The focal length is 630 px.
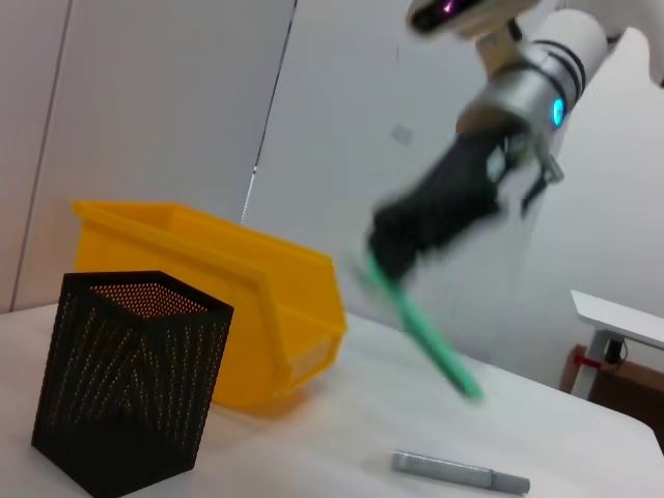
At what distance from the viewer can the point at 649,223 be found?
234.2 centimetres

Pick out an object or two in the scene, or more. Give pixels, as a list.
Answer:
- mesh box (130, 383)
- green stick (420, 332)

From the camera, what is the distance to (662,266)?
2.347m

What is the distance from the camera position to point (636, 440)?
67.9 centimetres

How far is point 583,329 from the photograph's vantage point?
96.44 inches

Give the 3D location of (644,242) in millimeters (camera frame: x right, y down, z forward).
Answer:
(1178, -36, 2353)

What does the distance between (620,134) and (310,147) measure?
183.5 cm

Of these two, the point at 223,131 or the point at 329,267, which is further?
the point at 223,131

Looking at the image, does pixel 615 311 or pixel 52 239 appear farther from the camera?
pixel 615 311

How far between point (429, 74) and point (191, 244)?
488 millimetres

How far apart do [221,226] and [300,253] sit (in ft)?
0.286

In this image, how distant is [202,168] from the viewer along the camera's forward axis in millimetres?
789

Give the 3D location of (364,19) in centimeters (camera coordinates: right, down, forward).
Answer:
(5.3, -31.2, 85.2)

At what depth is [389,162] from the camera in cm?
86.5

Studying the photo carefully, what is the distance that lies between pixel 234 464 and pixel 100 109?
14.15 inches

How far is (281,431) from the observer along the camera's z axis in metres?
0.480

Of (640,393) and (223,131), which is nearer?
(223,131)

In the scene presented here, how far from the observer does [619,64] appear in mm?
2306
